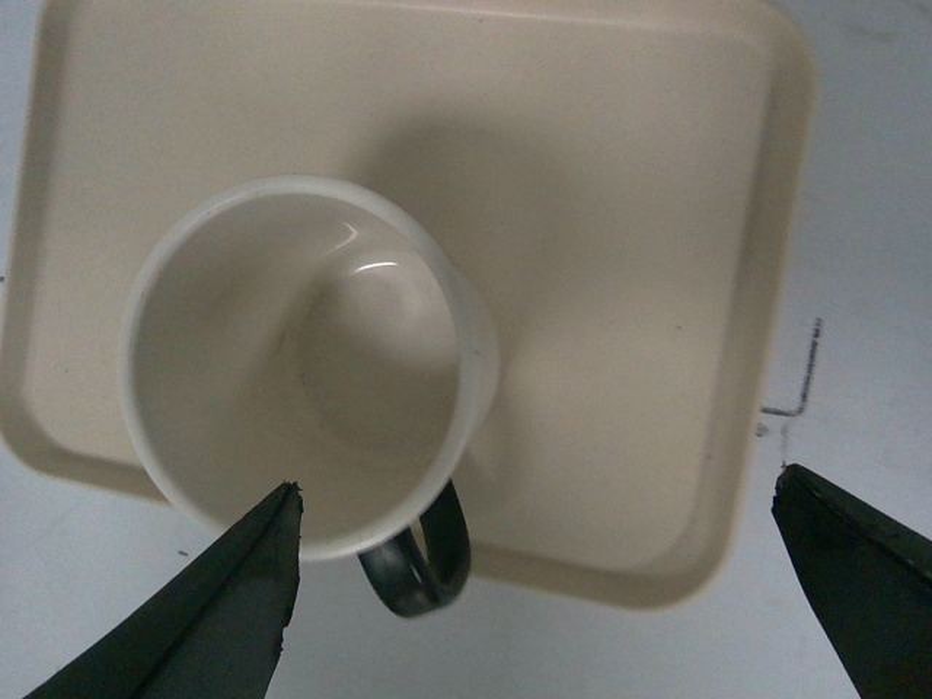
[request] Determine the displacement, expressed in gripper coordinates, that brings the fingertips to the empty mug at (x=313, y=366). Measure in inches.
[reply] 2.7 inches to the left, 2.0 inches down, 4.8 inches forward.
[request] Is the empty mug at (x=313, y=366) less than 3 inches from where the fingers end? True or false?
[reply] False.
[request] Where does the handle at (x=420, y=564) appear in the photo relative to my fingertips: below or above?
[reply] Below.
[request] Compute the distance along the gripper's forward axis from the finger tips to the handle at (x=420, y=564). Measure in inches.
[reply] 1.4 inches.
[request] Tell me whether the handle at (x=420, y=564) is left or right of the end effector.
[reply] Left.
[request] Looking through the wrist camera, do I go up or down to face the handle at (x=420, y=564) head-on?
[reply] Down.
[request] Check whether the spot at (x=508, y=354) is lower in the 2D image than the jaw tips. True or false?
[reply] False.
